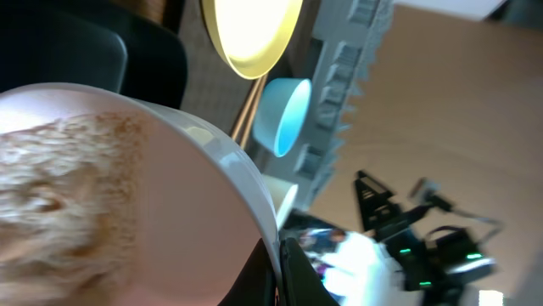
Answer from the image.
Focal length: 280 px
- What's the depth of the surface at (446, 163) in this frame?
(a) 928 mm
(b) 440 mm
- a
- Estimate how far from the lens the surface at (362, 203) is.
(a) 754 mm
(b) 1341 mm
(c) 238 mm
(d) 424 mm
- d
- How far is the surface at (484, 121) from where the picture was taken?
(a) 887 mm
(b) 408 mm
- a
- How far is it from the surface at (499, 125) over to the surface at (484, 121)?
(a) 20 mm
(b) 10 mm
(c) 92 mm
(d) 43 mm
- d
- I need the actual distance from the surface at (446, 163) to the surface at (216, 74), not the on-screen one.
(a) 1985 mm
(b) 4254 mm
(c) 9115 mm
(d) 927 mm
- d
